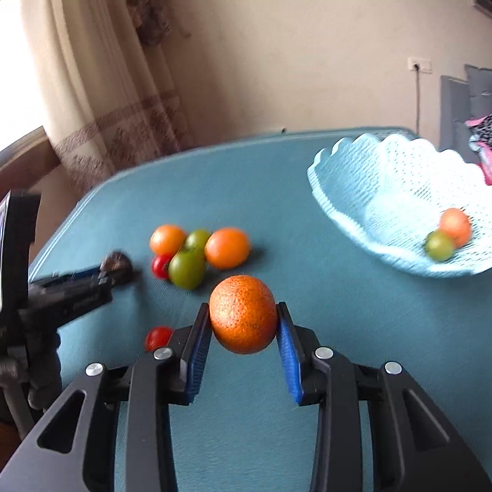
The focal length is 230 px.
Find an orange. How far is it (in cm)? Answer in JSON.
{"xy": [243, 314], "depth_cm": 10.1}
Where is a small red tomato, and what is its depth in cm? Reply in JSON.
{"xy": [159, 338], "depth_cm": 16.4}
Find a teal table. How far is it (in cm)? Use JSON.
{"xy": [378, 341], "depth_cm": 13.8}
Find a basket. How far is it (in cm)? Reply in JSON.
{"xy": [355, 197], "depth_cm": 23.5}
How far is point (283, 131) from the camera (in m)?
1.303
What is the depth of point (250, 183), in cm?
33.4
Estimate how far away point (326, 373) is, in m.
0.069
